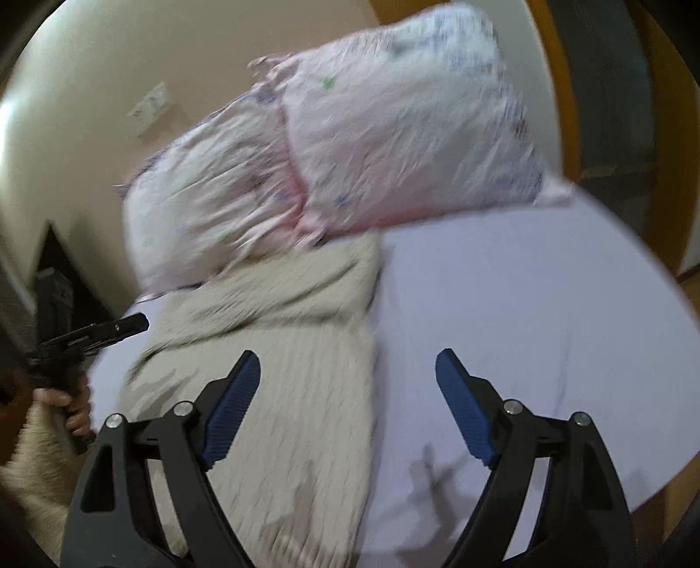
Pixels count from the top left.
Question: Tell me how far into the scene the spot at pixel (x=206, y=182) sits, measured from the camera. (Unit: inches)
Answer: Its depth is about 17.5 inches.

Question: depth from camera for the spot at pixel (x=337, y=144)
(Unit: inches)
Answer: 14.9 inches or so.

Question: In the actual world, the spot at pixel (x=231, y=314) is how far from the spot at pixel (x=195, y=102)? (Unit: inches)
Answer: ~21.1 inches

Question: Range to the spot at pixel (x=231, y=314)? (Unit: inches)
Answer: The spot at pixel (x=231, y=314) sits about 16.1 inches away.

Question: From where this photo was taken, how far away is the spot at pixel (x=572, y=235)? (Unit: inches)
Answer: Around 10.9 inches.

Question: How much further from the lens than the spot at pixel (x=432, y=181) is the spot at pixel (x=245, y=175)? (Unit: inches)
Answer: by 2.8 inches

Question: Give the 3D distance separating the spot at pixel (x=245, y=175) and the spot at pixel (x=572, y=235). (Unit: inches)
Answer: Around 21.6 inches.

Question: Estimate depth: the spot at pixel (x=195, y=102). (Unit: inches)
Answer: The depth is 18.3 inches.

